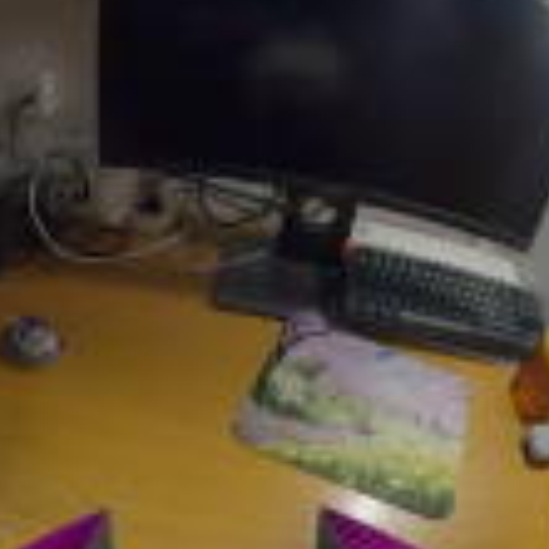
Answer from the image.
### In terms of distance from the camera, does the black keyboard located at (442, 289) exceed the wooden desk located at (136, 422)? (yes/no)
Yes.

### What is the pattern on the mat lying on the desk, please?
It has a flowery, landscape-like picture in pink, green and yellow.

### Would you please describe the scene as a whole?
A wooden desk holds a large monitor whose screen is dark, with a black keyboard to the right of its stand and a colourful mat in front. Cables are tangled near the wall on the left, and a small round silvery object sits on the left of the desk. Magenta and grey gripper tips show at the bottom edge.

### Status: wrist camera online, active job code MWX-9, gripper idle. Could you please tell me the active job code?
It is MWX-9.

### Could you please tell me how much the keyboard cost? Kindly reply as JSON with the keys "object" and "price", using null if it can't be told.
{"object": "keyboard", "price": null}

